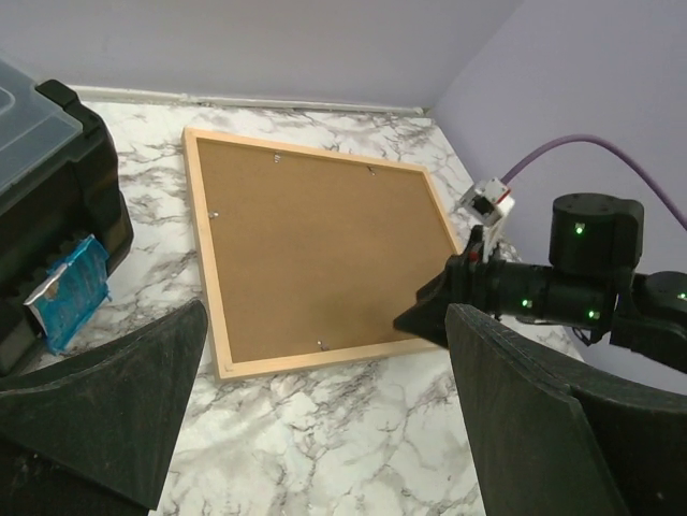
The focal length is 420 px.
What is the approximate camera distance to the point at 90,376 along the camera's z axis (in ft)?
0.272

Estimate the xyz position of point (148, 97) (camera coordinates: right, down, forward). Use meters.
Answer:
(-0.273, -0.229, 0.576)

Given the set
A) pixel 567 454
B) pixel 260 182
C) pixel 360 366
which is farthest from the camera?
pixel 260 182

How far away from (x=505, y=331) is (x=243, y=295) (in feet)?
1.338

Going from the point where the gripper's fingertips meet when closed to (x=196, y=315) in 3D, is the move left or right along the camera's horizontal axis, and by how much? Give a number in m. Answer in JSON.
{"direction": "left", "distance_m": 0.044}

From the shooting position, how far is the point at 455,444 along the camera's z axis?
0.544 meters

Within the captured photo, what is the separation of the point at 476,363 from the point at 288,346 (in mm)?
386

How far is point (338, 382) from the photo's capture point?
50.5 centimetres

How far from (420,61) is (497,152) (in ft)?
0.784

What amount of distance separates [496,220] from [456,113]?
601 mm

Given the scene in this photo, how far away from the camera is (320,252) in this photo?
1.884 feet

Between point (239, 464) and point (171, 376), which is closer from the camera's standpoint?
point (171, 376)

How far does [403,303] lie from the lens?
60.4 cm

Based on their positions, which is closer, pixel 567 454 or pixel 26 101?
pixel 567 454

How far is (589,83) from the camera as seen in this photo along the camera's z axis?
0.710 meters

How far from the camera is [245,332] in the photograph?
46.7 cm

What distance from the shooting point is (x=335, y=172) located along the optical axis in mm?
668

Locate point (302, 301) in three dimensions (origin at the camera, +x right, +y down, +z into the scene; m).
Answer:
(-0.055, 0.048, 0.523)

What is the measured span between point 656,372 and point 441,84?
26.92 inches

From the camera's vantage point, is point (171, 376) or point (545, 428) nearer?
point (545, 428)

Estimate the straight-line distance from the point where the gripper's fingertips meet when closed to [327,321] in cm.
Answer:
38.4

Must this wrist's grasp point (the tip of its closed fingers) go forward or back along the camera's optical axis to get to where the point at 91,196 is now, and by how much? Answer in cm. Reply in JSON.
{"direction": "forward", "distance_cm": 13.5}

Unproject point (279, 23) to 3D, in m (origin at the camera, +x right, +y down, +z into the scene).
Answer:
(-0.094, -0.336, 0.584)

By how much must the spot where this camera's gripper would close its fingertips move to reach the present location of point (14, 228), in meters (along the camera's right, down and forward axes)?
(-0.182, -0.038, 0.087)

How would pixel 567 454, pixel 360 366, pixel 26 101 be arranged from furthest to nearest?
1. pixel 360 366
2. pixel 26 101
3. pixel 567 454

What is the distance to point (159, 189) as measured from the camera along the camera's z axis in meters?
0.512

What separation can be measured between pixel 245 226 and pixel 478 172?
22.41 inches
